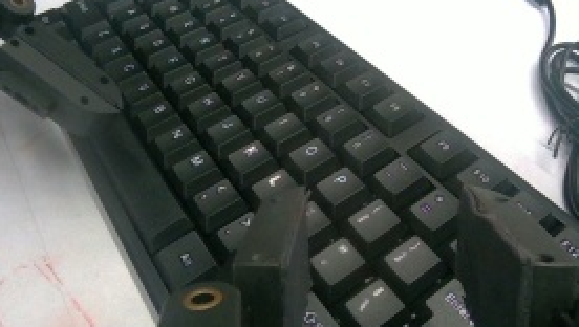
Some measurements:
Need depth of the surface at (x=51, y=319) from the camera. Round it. 17 cm
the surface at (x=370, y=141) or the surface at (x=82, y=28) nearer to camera The surface at (x=370, y=141)
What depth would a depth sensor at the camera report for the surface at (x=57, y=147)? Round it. 23 cm
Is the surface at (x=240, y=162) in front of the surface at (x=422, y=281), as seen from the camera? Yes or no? No
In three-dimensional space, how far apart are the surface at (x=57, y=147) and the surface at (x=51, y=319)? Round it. 9 cm
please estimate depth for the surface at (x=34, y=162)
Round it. 22 cm
